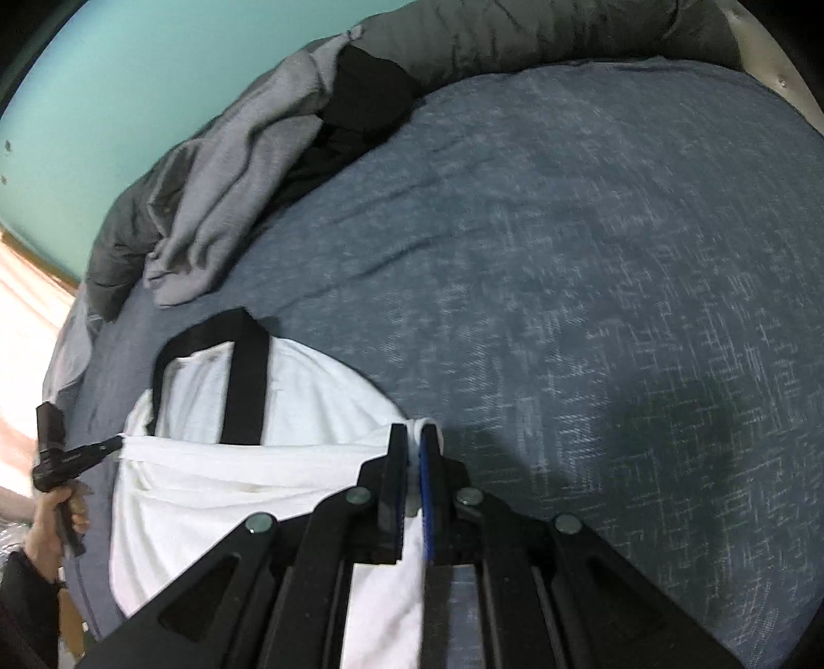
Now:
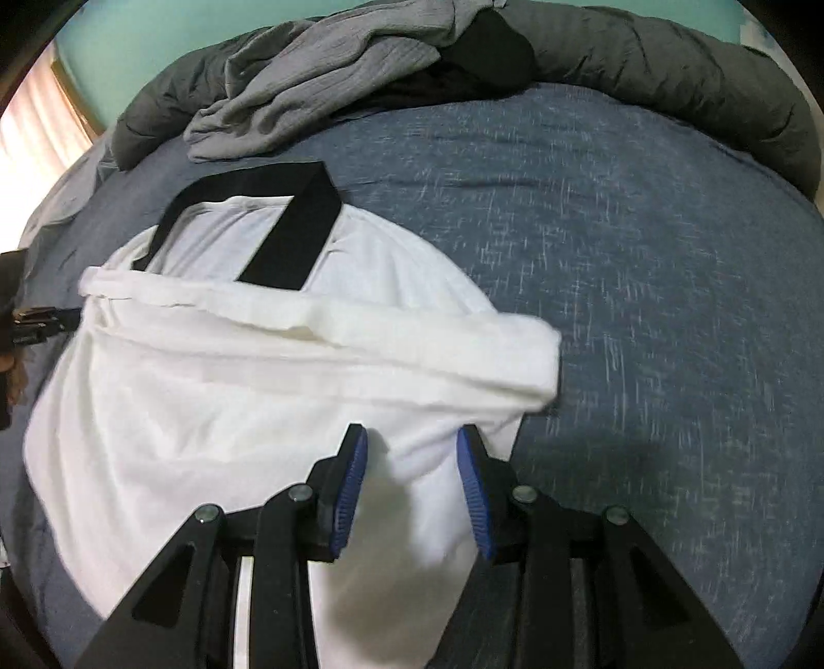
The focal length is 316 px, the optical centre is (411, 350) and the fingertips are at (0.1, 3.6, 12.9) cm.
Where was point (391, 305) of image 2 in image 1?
[322, 437]
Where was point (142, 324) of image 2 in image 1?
[168, 485]
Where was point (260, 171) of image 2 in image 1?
[206, 324]
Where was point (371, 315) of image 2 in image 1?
[308, 457]
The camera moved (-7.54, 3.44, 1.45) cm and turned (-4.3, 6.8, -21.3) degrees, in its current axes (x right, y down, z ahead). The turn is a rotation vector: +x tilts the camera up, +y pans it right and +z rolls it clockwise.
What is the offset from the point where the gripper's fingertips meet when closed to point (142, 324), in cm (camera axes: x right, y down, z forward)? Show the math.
Match in image 1: (168, 485)
Lens distortion: too large to triangulate
Estimated depth ≈ 17.3 cm
Right of the camera ≈ -20.3 cm
Down from the camera ≈ -1.9 cm
From the fingertips = (right, down, depth) - fingertips = (-20.3, -1.9, 17.3) - (0.1, 3.6, 12.9) = (-20.4, -5.5, 4.4) cm
Between the fingers? no
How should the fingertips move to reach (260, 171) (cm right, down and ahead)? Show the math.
Match in image 1: (206, 324)
Lens distortion: too large to triangulate
Estimated depth ≈ 21.9 cm
Right of the camera ≈ -13.0 cm
Down from the camera ≈ -15.5 cm
From the fingertips = (right, down, depth) - fingertips = (-13.0, -15.5, 21.9) - (0.1, 3.6, 12.9) = (-13.1, -19.1, 9.0) cm
Between the fingers? no
